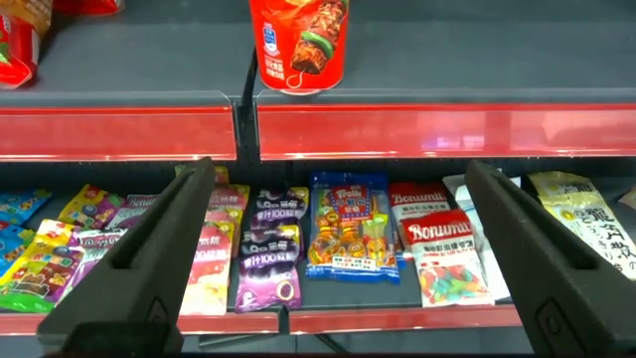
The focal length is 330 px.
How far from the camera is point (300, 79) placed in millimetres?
222

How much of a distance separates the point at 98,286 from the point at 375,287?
0.524 meters

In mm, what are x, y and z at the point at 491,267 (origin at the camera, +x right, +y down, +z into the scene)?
(310, 143, 568)

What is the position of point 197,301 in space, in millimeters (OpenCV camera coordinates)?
(-193, 190, 533)

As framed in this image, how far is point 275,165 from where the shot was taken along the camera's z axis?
0.677 meters

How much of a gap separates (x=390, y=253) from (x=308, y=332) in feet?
0.634

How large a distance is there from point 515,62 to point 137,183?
0.715 m

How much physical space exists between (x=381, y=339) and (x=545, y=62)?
0.778m

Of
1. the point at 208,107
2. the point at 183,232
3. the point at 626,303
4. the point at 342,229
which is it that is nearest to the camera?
the point at 626,303

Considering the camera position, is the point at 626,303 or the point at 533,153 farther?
the point at 533,153

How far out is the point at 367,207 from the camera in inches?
24.58

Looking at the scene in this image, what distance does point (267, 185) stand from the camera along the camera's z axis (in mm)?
698

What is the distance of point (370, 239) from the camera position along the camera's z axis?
58.4cm

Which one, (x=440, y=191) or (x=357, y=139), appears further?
(x=440, y=191)

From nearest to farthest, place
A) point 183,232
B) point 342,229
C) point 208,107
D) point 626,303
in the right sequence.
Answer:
point 626,303 → point 183,232 → point 208,107 → point 342,229

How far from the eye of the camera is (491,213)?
4.24 inches

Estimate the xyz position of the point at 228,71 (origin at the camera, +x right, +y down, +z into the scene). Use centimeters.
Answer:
(-6.8, -9.0, 25.5)

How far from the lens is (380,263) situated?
555 mm

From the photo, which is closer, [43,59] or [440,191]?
[43,59]

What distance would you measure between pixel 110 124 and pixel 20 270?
0.507 meters

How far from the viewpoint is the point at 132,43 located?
0.290m

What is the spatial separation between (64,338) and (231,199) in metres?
0.613

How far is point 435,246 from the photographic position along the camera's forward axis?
0.573 meters
